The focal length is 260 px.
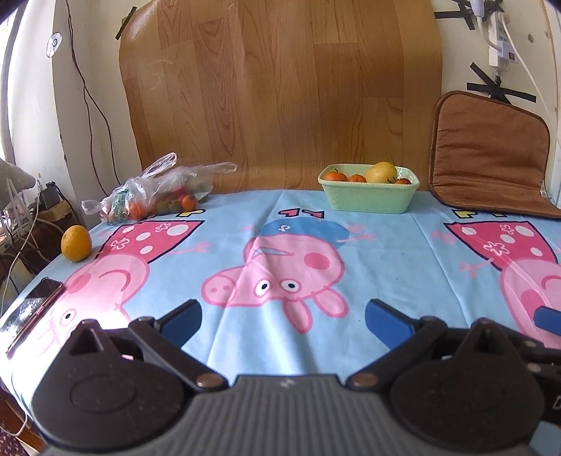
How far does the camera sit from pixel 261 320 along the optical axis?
0.229 metres

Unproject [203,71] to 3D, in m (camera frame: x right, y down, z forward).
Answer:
(-0.190, -0.386, 0.481)

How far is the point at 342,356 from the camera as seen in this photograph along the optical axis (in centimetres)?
19.0

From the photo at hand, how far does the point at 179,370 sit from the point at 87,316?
0.278m

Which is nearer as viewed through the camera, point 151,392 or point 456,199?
point 151,392

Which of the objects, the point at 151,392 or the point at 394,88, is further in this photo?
the point at 394,88

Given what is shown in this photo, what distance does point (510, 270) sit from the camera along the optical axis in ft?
0.768

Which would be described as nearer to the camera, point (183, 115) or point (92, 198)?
point (183, 115)

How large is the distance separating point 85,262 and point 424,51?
74.6cm

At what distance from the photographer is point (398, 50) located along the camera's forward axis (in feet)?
1.242

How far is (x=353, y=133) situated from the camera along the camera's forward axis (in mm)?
514

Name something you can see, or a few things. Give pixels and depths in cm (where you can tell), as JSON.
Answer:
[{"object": "phone", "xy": [33, 309]}, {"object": "lone yellow-orange fruit", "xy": [76, 243], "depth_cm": 33.9}, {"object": "clear plastic bag", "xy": [158, 193]}, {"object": "cartoon-pig tablecloth", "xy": [281, 246], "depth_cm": 34.1}, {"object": "brown cushion", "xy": [491, 158], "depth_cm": 44.9}, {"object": "pale green bowl", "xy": [368, 198], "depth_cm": 39.9}]

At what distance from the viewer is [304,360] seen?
0.616 feet

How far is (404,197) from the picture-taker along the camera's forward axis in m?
0.382

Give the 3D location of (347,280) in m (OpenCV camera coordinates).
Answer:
(0.064, 0.041, 0.268)

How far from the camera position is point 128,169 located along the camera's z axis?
643 mm

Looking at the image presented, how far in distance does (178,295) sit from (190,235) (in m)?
0.147

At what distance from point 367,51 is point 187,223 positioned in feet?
1.577
